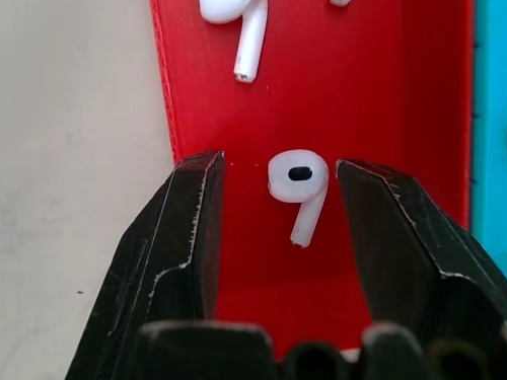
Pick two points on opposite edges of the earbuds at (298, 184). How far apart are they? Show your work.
Actual size ≈ 3.0 cm
Opposite edges: (298, 149), (298, 244)
Size in the image = 244 − 149 = 95 px
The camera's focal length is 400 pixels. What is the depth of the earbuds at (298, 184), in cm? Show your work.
Distance from the camera = focal length × actual size / size in the image = 400 × 3.0 / 95 = 12.6 cm
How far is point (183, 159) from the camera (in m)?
0.11
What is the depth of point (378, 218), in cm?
7.9
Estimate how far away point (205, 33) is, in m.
0.12
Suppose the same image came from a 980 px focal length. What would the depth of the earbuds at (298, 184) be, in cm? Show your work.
Distance from the camera = focal length × actual size / size in the image = 980 × 3.0 / 95 = 30.9 cm
